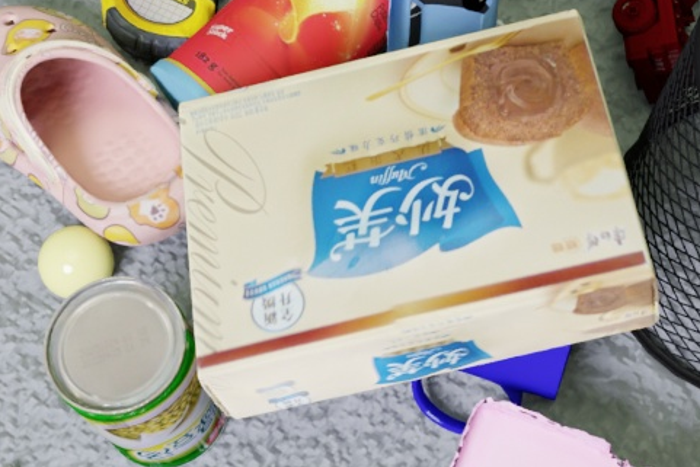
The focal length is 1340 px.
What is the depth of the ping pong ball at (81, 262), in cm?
72.2
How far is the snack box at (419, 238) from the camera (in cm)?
63.2
